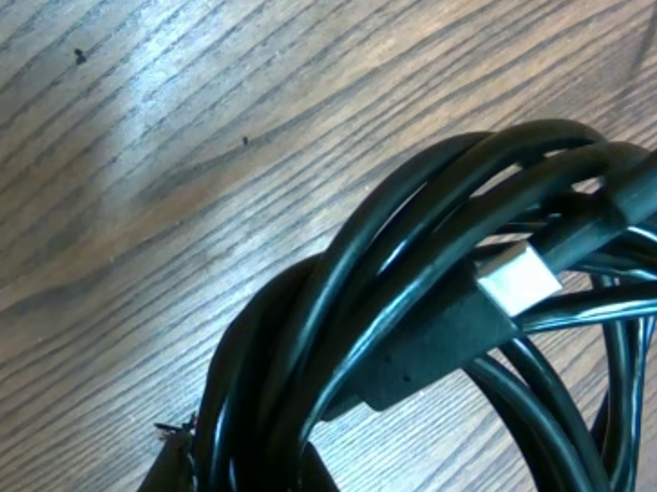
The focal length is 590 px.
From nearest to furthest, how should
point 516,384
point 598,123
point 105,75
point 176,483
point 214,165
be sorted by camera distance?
point 176,483
point 516,384
point 105,75
point 214,165
point 598,123

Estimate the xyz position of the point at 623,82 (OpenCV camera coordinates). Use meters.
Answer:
(0.113, -0.064, 0.245)

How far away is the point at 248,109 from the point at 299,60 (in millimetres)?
23

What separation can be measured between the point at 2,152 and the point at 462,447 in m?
0.220

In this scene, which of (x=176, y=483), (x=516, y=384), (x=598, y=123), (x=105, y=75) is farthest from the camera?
(x=598, y=123)

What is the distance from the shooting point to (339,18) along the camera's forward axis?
191 mm

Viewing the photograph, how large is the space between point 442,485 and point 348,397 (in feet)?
0.663

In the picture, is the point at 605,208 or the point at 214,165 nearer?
the point at 605,208

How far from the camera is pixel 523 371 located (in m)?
0.100

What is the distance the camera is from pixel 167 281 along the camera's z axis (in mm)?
191

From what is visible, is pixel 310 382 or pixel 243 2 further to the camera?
pixel 243 2

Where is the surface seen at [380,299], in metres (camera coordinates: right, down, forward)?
(0.007, 0.008, 0.085)

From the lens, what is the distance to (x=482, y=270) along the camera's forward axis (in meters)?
0.085

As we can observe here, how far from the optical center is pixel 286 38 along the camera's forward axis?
186mm

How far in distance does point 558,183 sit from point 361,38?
12.5 cm

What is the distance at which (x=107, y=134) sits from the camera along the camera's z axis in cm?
17.1

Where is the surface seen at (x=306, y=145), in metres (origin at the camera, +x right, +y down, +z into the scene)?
(-0.008, -0.034, 0.199)

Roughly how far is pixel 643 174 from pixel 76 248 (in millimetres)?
153

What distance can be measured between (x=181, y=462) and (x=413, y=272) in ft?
0.137

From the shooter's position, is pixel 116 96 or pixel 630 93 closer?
pixel 116 96

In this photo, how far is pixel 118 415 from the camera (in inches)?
7.77

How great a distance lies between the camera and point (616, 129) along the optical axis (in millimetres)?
251

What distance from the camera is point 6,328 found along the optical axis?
6.84 inches
